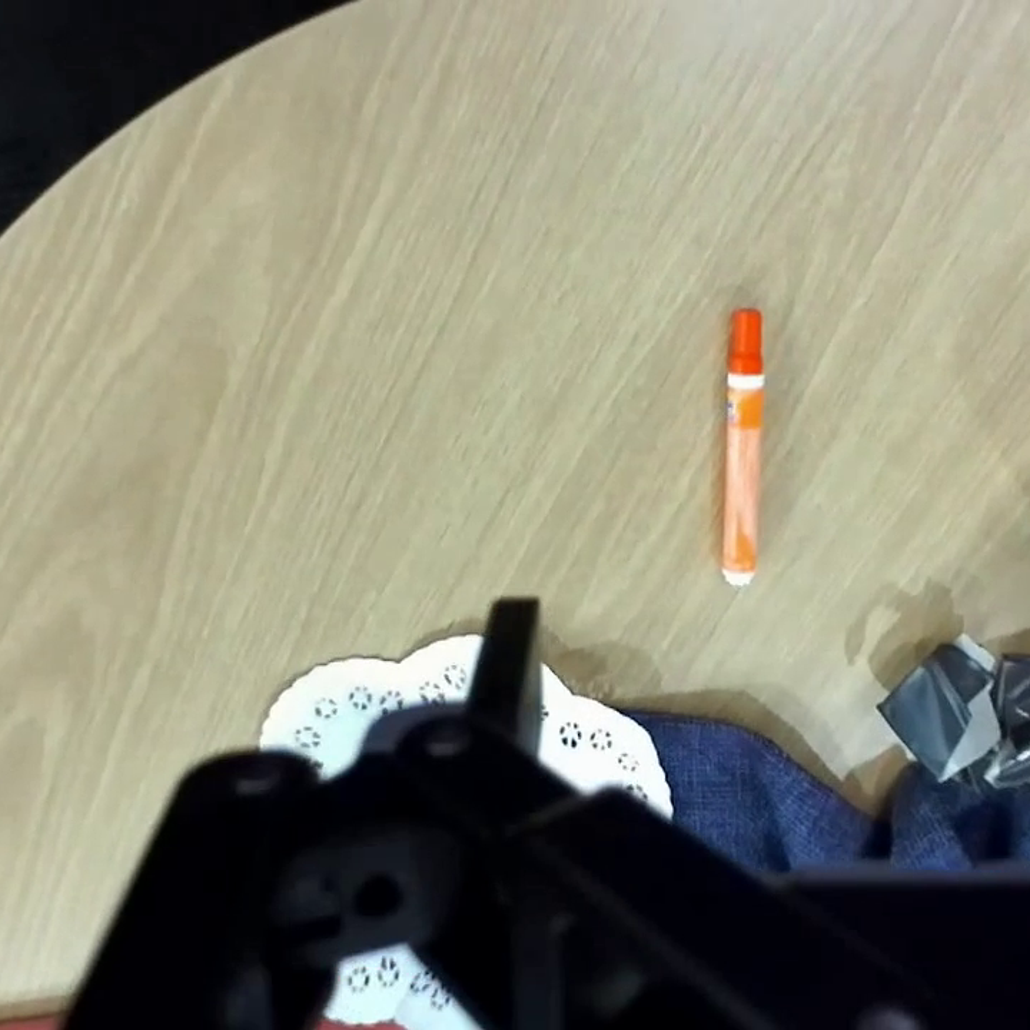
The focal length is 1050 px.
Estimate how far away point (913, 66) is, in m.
0.44
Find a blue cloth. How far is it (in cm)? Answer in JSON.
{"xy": [751, 803], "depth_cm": 55.4}
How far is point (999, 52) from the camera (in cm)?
44.4
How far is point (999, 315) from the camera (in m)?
0.48
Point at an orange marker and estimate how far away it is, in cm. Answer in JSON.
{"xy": [746, 324], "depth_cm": 46.3}
